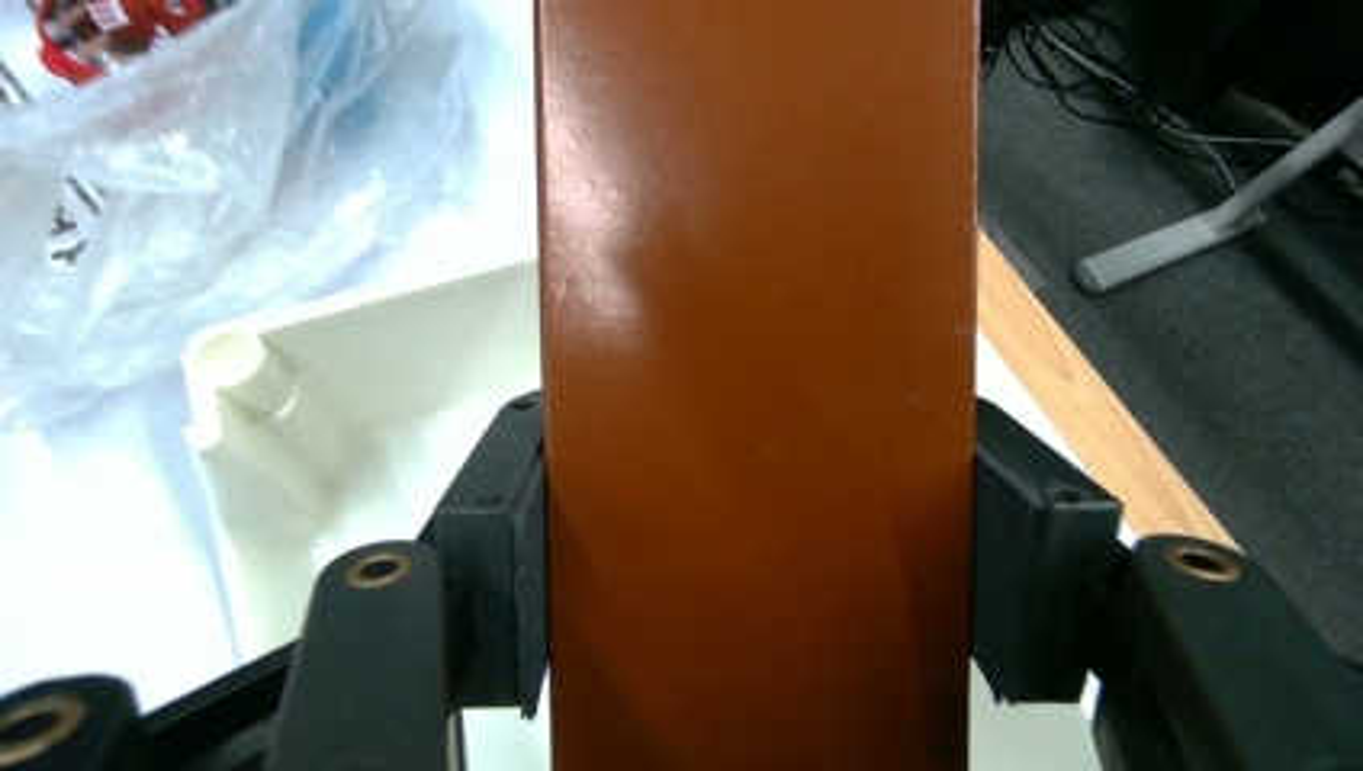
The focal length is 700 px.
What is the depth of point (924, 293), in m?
0.079
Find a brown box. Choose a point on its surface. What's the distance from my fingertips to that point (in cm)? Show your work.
Where the fingertips would meet: pixel (735, 426), depth ≈ 11.2 cm
Brown box: pixel (760, 371), depth ≈ 7.9 cm
Ahead = object depth − fingertip depth = 7.9 − 11.2 = -3.3 cm
Right of the fingertips ≈ 0.0 cm
Down from the fingertips ≈ -0.8 cm
Distance = √(ahead² + right² + down²) = √((-3.3)² + 0.0² + (-0.8)²) = 3.4 cm
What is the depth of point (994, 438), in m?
0.083
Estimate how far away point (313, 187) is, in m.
0.246
